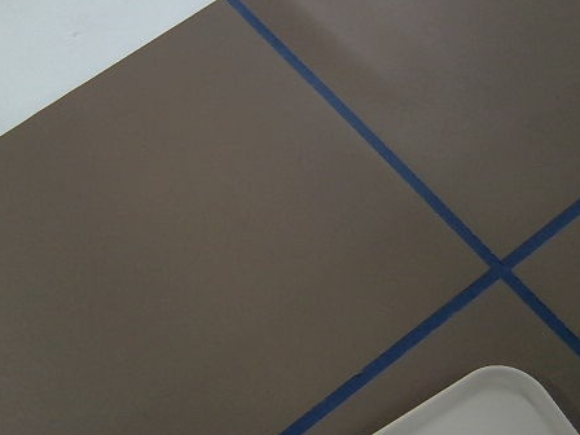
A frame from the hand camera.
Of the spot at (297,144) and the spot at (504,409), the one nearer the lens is the spot at (504,409).
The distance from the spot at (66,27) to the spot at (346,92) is 454 millimeters.
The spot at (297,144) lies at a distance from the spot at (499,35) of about 215 millimeters.
